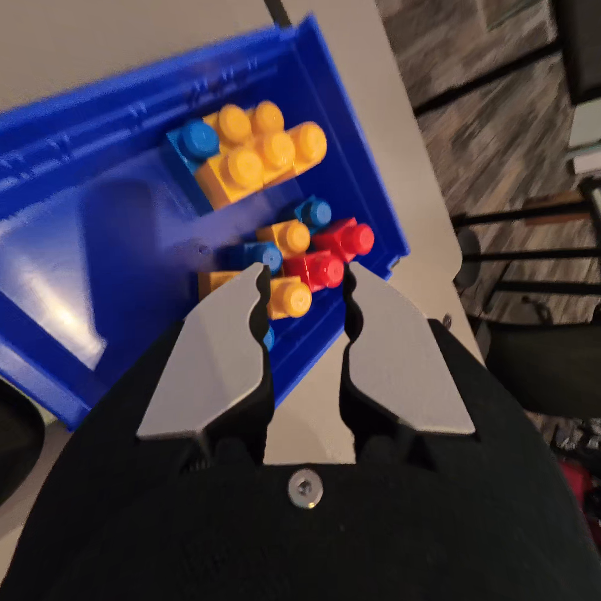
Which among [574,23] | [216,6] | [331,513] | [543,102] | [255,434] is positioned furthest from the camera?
[543,102]

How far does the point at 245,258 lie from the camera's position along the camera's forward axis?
0.259m

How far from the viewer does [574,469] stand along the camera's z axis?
3151 mm

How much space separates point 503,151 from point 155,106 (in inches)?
108.22

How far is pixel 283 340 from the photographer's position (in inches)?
10.61

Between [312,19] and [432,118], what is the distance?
1798 millimetres

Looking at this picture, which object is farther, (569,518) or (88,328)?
(88,328)

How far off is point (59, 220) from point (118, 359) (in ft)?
0.376

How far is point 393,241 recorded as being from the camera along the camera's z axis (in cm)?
29.2

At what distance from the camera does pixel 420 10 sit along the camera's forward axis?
4.807 feet

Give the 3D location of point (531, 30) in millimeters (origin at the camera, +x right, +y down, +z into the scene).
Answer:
(1946, -2275, 2266)

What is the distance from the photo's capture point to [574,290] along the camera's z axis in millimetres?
1802

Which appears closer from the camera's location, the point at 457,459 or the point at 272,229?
the point at 457,459

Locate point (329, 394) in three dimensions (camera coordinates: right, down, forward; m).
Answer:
(0.038, 0.120, 0.386)

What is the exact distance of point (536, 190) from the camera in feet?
8.328

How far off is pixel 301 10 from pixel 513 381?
1.212 metres

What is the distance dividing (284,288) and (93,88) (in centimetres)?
15.6

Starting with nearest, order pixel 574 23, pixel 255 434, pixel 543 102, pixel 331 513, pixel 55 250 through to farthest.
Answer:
pixel 331 513, pixel 255 434, pixel 55 250, pixel 574 23, pixel 543 102

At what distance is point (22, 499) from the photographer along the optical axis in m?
0.228

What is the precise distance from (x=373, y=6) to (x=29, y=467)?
1.963ft

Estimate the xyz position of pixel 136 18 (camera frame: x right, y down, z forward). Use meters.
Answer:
(-0.132, -0.229, 0.229)

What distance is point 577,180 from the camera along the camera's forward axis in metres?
3.201

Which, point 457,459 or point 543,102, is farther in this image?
point 543,102
